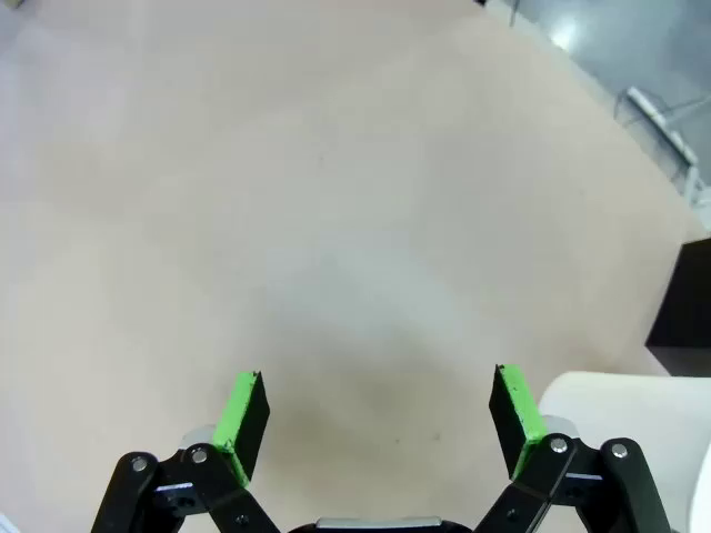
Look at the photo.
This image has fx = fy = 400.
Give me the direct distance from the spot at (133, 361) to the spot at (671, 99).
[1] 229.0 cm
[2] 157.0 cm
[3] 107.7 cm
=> 1
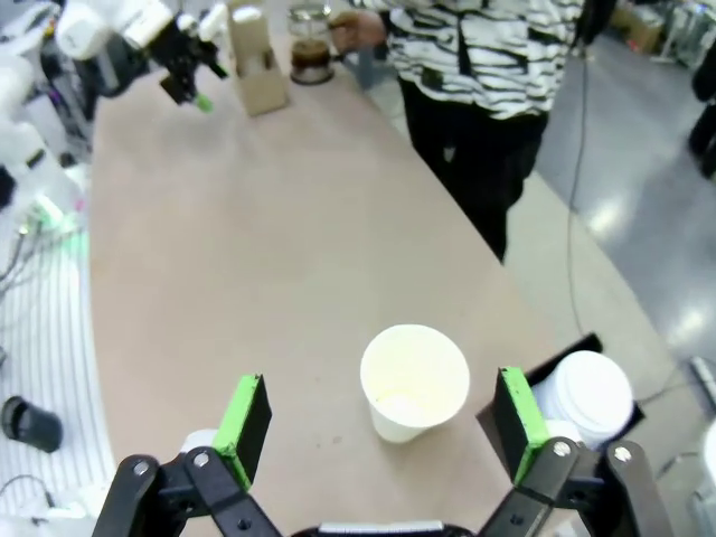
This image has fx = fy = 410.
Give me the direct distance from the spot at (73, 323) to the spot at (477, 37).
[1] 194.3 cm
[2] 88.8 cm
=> 2
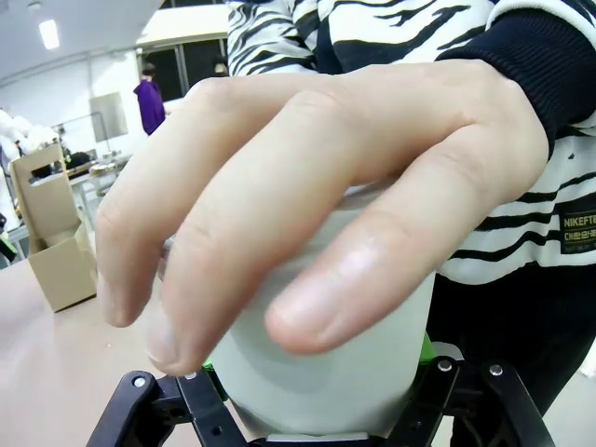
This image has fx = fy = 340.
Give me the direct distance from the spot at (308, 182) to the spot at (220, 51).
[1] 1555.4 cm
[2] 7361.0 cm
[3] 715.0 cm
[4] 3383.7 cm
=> 3
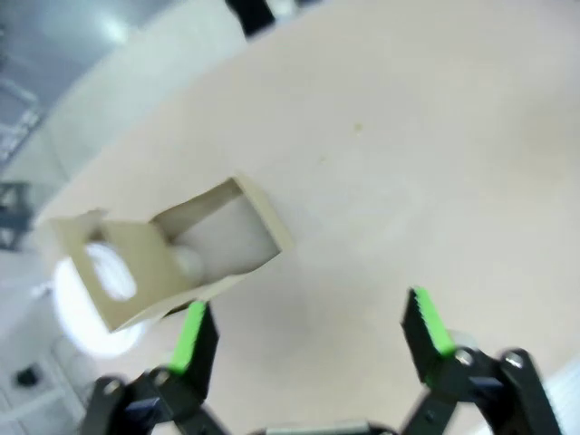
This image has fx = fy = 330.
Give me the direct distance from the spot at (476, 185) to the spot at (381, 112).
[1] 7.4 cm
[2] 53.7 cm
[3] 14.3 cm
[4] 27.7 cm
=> 3
